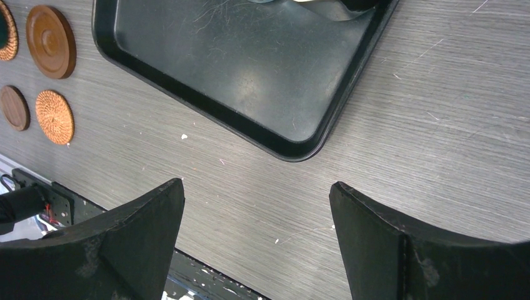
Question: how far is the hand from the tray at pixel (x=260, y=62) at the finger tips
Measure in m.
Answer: 0.187 metres

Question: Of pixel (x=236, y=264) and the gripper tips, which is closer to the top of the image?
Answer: the gripper tips

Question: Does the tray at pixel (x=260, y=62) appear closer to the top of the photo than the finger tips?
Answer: yes

